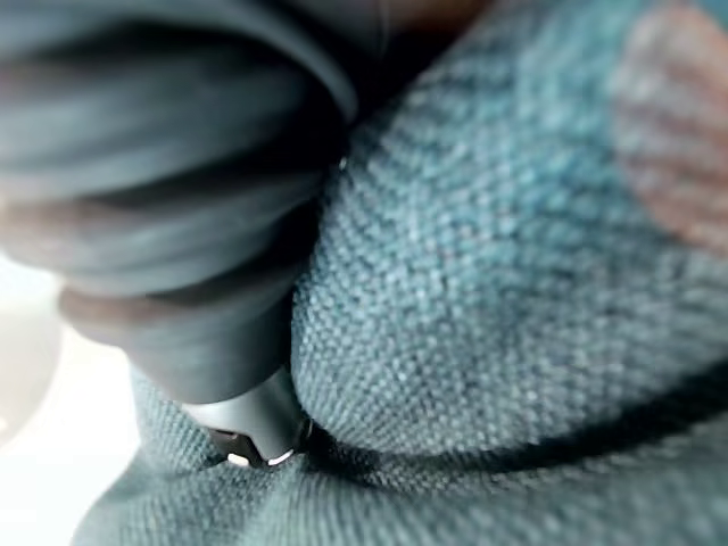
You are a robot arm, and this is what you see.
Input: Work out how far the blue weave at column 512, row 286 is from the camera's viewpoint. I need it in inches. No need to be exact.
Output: 2 inches or so.
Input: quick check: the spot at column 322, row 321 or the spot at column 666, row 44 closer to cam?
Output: the spot at column 666, row 44
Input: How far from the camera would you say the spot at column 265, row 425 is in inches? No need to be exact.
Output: About 3 inches.
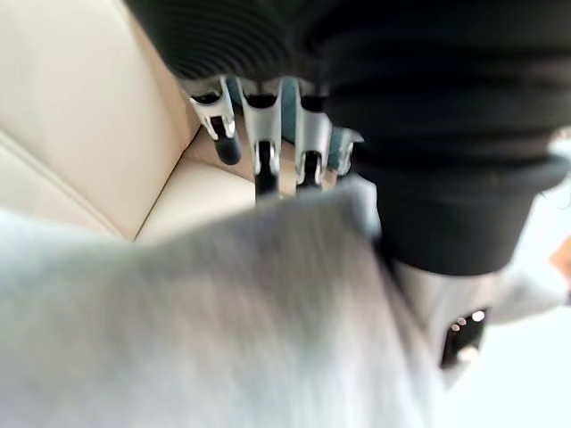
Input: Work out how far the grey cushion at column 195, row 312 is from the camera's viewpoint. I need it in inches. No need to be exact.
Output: 3 inches or so.
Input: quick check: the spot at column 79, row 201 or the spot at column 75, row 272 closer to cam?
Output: the spot at column 75, row 272
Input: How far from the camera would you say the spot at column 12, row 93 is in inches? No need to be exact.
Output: About 9 inches.
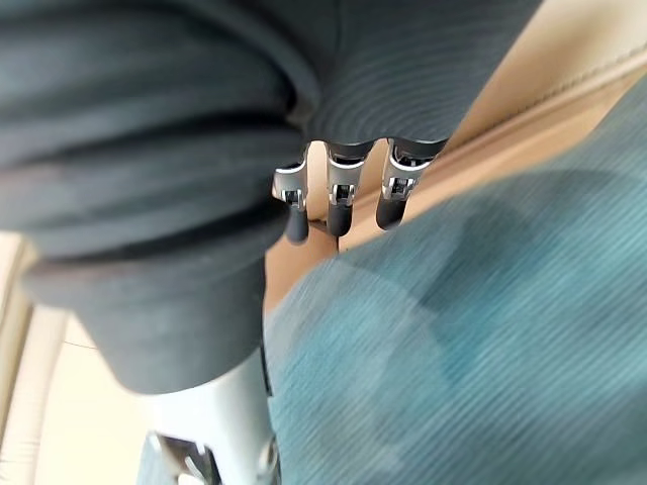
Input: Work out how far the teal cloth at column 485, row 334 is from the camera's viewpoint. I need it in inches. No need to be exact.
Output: 5 inches or so.
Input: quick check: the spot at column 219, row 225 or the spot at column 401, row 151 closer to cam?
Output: the spot at column 219, row 225
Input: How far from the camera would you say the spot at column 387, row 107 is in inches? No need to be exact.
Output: About 3 inches.
